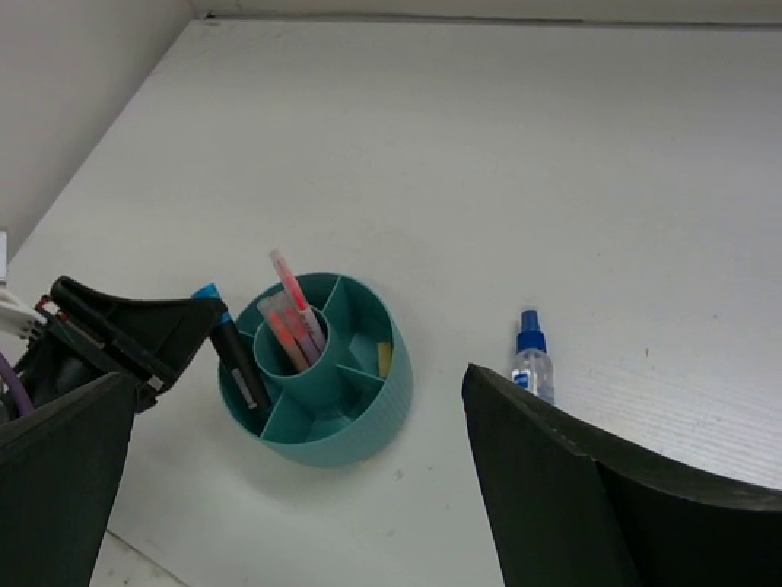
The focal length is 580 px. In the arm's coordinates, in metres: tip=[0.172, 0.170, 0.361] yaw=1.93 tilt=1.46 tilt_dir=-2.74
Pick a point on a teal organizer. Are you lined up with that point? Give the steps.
Teal organizer: pixel (336, 413)
Spot straight below the gripper: (474, 573)
Offset right in the picture ≈ -0.089 m
Offset up in the picture ≈ 0.122 m
Picture right, in the arm's axes = (cos(yaw), sin(yaw)) = (cos(1.93), sin(1.93)) = (-0.352, 0.936)
Picture up, in the arm's axes = (-sin(yaw), cos(yaw)) = (-0.936, -0.352)
Move = offset right × picture right + offset up × picture up = -0.089 × (-0.352, 0.936) + 0.122 × (-0.936, -0.352) = (-0.083, -0.126) m
New position = tip + move = (0.172, 0.170) + (-0.083, -0.126) = (0.089, 0.044) m
Length of the move = √((-0.083)² + (-0.126)²) = 0.151 m
Lined up (within 0.02 m)? 0.151 ≥ 0.02, so no
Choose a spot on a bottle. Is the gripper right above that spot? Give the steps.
Bottle: pixel (530, 348)
Spot straight below the gripper: (474, 573)
Offset right in the picture ≈ 0.072 m
Offset up in the picture ≈ 0.159 m
Picture right, in the arm's axes = (cos(yaw), sin(yaw)) = (cos(1.93), sin(1.93)) = (-0.352, 0.936)
Picture up, in the arm's axes = (-sin(yaw), cos(yaw)) = (-0.936, -0.352)
Move = offset right × picture right + offset up × picture up = 0.072 × (-0.352, 0.936) + 0.159 × (-0.936, -0.352) = (-0.174, 0.011) m
New position = tip + move = (0.172, 0.170) + (-0.174, 0.011) = (-0.002, 0.181) m
Length of the move = √((-0.174)² + 0.011²) = 0.174 m
Lined up (within 0.02 m)? 0.174 ≥ 0.02, so no
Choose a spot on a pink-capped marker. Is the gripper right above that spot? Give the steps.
Pink-capped marker: pixel (288, 278)
Spot straight below the gripper: (474, 573)
Offset right in the picture ≈ -0.086 m
Offset up in the picture ≈ 0.183 m
Picture right, in the arm's axes = (cos(yaw), sin(yaw)) = (cos(1.93), sin(1.93)) = (-0.352, 0.936)
Picture up, in the arm's axes = (-sin(yaw), cos(yaw)) = (-0.936, -0.352)
Move = offset right × picture right + offset up × picture up = -0.086 × (-0.352, 0.936) + 0.183 × (-0.936, -0.352) = (-0.141, -0.145) m
New position = tip + move = (0.172, 0.170) + (-0.141, -0.145) = (0.031, 0.025) m
Length of the move = √((-0.141)² + (-0.145)²) = 0.202 m
Lined up (within 0.02 m)? 0.202 ≥ 0.02, so no
